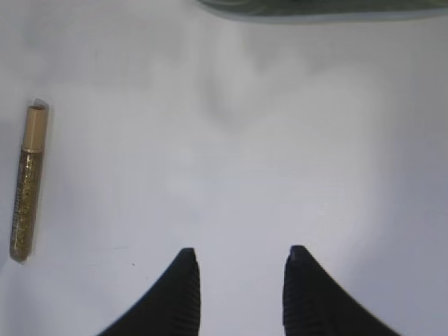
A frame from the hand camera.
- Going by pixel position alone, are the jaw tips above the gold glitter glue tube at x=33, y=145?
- No.
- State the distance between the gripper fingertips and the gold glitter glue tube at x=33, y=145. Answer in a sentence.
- Measured at the fingertips, my distance to the gold glitter glue tube is 23.4 cm.
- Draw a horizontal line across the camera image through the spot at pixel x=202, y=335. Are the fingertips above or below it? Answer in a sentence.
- In the camera image, the fingertips are above the spot at pixel x=202, y=335.
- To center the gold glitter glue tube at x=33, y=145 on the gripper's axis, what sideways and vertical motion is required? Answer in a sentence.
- In gripper coordinates, pointing the fingers straight at the gold glitter glue tube at x=33, y=145 calls for a shift of 14.9 cm left and 2.6 cm down.
